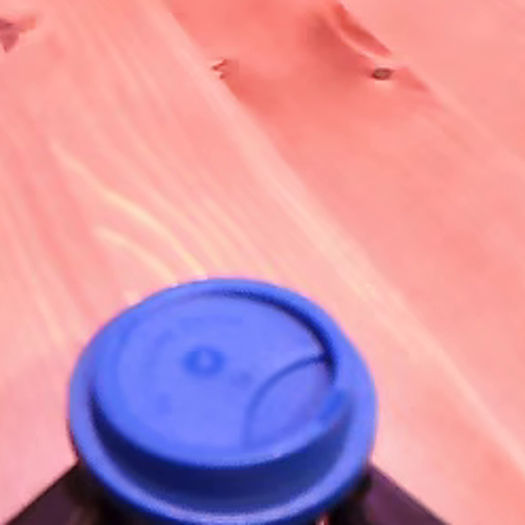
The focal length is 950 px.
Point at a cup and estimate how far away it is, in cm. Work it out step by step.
Position in the image: (221, 403)
Opposite edges: (114, 505), (373, 389)
Span in the image = √((373 − 114)² + (505 − 389)²) = 284 px
Physical span ≈ 3.2 cm
Depth = focal length × physical span / span in the image = 950 × 3.2 / 284 = 10.7 cm
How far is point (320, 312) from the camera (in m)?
0.11
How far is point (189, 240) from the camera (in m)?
0.19
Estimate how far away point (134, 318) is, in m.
0.11
